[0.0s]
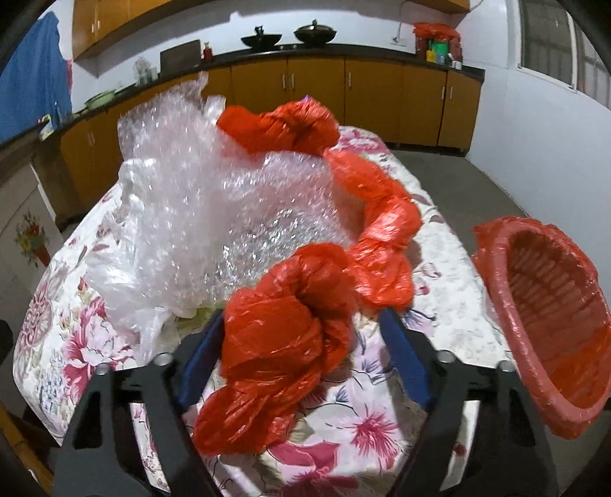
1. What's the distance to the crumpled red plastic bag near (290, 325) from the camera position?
roughly 3.8 in
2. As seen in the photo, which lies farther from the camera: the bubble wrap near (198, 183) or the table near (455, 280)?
the table
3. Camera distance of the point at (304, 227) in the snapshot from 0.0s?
roughly 6.6 in
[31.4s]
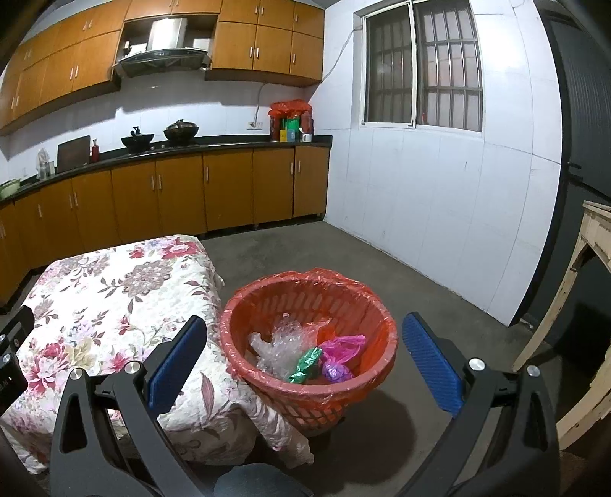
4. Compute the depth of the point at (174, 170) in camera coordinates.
roughly 59.6 in
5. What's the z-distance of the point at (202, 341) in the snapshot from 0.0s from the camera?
roughly 3.3 in
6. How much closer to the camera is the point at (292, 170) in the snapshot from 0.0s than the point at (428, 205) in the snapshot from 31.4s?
46.3 in
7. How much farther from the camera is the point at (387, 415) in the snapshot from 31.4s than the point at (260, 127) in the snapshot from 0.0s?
16.9 in
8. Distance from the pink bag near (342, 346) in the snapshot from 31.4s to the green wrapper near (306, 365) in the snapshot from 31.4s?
roughly 3.6 in
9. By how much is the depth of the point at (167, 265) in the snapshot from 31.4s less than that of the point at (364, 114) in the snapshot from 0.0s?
37.6 in
